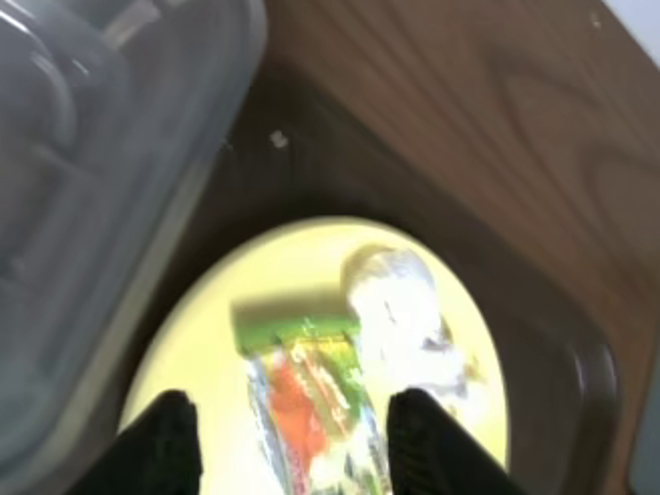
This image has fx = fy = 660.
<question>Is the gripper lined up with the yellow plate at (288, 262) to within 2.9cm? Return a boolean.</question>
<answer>false</answer>
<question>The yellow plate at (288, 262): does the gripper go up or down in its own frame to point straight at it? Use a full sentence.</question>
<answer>To aim directly at the yellow plate at (288, 262), the end effector must shift, in its own frame, down.</answer>
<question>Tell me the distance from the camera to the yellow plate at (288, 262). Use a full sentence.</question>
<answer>The scene depth at the yellow plate at (288, 262) is 26.3cm.</answer>
